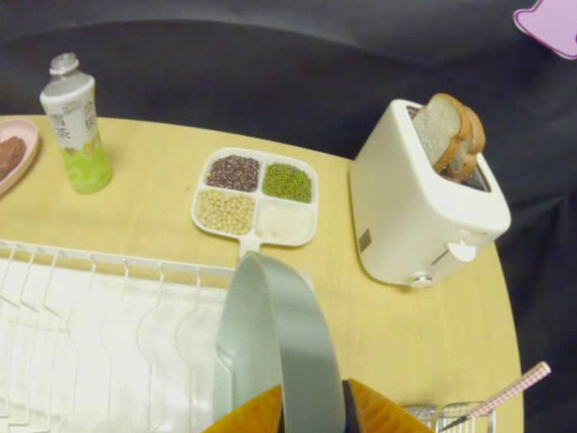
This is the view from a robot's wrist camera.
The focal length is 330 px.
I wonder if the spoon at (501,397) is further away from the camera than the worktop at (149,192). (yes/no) No
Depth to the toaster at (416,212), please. Somewhere near 31.5 cm.
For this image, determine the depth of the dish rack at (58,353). Its depth is about 24.7 cm.
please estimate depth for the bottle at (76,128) Looks like 30.9 cm.
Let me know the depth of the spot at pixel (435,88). Somewhere near 50.1 cm.
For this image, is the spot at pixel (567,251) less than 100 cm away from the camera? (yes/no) Yes
